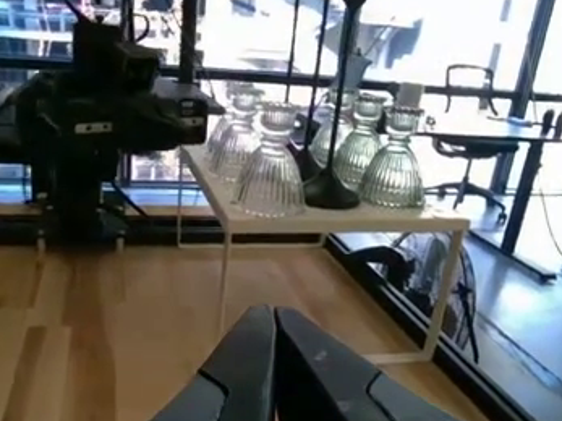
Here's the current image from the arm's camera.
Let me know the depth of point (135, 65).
0.571 m

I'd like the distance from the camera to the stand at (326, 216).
0.468 m

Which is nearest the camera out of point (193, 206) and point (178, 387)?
point (178, 387)

